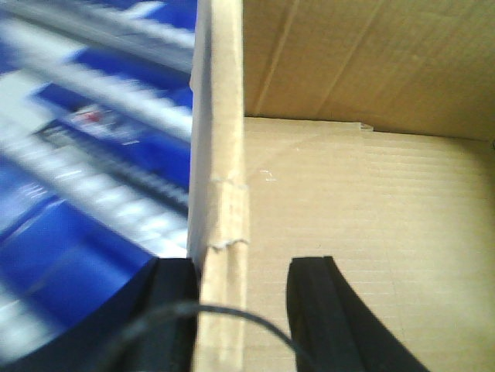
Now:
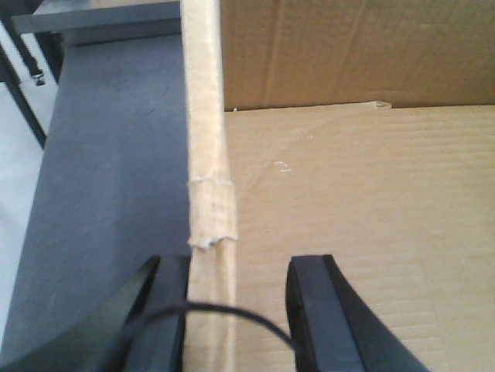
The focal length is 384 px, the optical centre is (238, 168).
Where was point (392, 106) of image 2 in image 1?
[374, 129]
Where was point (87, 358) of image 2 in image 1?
on the gripper
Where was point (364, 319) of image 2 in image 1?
on the gripper
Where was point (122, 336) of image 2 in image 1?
on the gripper
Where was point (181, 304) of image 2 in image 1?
on the gripper
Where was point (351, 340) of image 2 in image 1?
on the gripper
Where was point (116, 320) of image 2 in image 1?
on the gripper
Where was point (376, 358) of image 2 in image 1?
on the gripper
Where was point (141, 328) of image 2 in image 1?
on the gripper
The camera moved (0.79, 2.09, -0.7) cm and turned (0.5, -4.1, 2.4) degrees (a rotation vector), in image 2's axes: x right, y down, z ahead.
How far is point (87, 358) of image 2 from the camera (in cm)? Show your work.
Match in image 1: it moves with the camera, so can't triangulate
Depth by eye ≈ 6.4 cm
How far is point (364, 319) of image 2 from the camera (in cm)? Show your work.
Match in image 1: it moves with the camera, so can't triangulate
Depth by eye ≈ 7.9 cm
